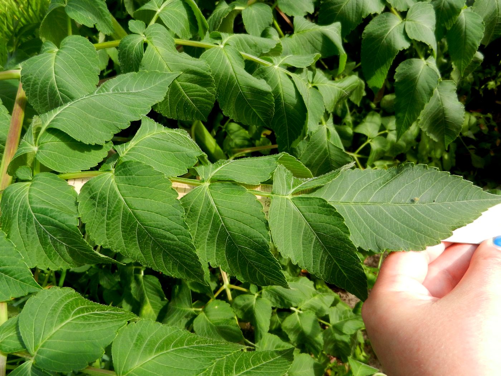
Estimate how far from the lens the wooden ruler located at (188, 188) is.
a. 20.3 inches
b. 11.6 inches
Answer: b.
